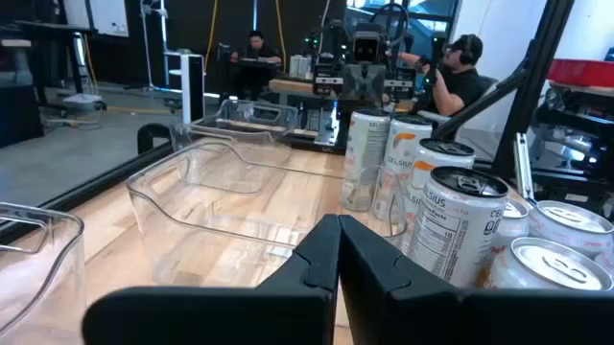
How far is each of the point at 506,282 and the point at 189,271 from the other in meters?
0.295

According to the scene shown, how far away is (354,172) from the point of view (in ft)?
1.555

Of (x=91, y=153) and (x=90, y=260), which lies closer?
(x=90, y=260)

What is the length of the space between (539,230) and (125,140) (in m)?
3.561

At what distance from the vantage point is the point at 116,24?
444.9 centimetres

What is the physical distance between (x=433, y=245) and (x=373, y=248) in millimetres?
216

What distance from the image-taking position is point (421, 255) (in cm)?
27.8

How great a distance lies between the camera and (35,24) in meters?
3.644

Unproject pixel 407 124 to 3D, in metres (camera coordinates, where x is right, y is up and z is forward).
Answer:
(0.132, 0.071, 0.419)

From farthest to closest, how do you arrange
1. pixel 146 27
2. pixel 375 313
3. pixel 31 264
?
pixel 146 27, pixel 31 264, pixel 375 313

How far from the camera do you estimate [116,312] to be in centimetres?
3.5

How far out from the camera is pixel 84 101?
3.931m

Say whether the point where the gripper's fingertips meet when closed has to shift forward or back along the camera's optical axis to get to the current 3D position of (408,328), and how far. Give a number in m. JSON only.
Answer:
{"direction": "back", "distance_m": 0.061}

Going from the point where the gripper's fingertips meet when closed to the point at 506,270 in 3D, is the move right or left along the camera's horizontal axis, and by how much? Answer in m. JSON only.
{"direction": "right", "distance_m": 0.139}

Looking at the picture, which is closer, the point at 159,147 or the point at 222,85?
the point at 159,147

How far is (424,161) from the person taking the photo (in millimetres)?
325

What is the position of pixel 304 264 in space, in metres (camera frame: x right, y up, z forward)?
(-0.001, -0.020, 0.069)

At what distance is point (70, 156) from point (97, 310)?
129.10 inches

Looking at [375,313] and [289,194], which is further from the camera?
[289,194]

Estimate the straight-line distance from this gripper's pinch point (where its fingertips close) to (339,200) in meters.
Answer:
0.427

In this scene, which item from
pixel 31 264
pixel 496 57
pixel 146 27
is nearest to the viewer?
pixel 31 264

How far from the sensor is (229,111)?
2.259 feet

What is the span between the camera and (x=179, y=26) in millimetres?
4503

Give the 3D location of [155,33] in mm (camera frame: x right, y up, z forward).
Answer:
(-2302, 2148, 4610)

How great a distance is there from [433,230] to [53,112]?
4.742 metres

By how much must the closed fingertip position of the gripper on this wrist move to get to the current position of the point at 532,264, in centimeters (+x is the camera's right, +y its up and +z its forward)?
(15.4, -4.6, 11.6)

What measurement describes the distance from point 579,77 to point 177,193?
167.1 centimetres
